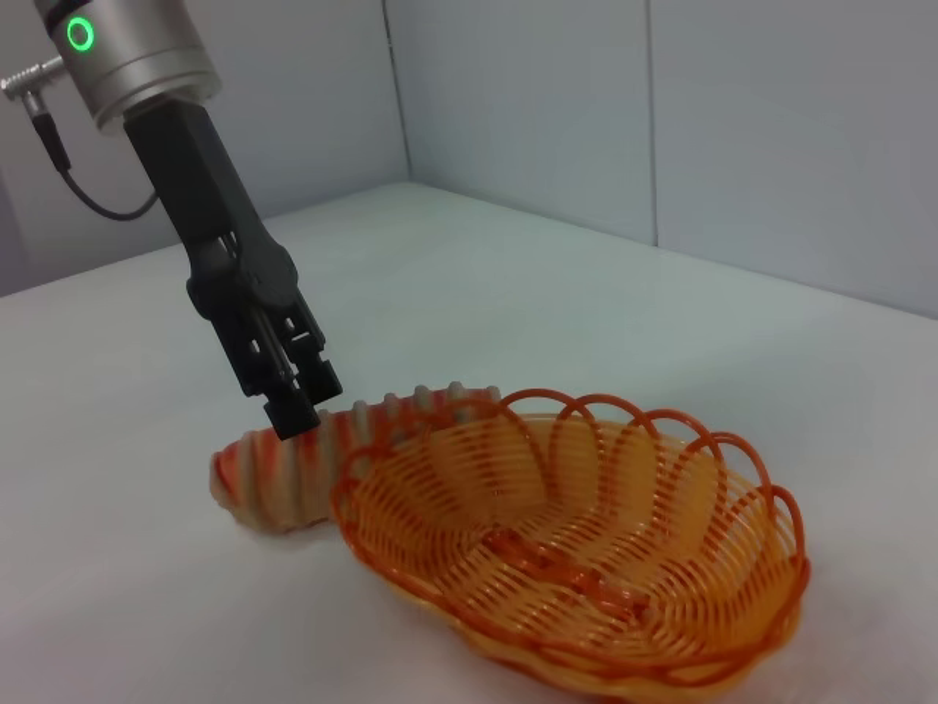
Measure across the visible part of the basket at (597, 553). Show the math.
True size ~ 18.0 cm
Opposite edges: (337, 484), (802, 592)
Size in pixels = sqrt((802 - 337)**2 + (592 - 484)**2) = 477 px
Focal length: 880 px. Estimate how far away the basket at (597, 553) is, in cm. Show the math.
Depth = focal length * true size / size in pixels = 880 * 18.0 / 477 = 33.2 cm
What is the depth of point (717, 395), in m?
0.478
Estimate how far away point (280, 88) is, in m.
0.916
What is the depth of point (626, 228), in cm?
72.4
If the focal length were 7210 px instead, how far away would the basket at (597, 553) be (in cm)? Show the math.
Depth = focal length * true size / size in pixels = 7210 * 18.0 / 477 = 272.1 cm
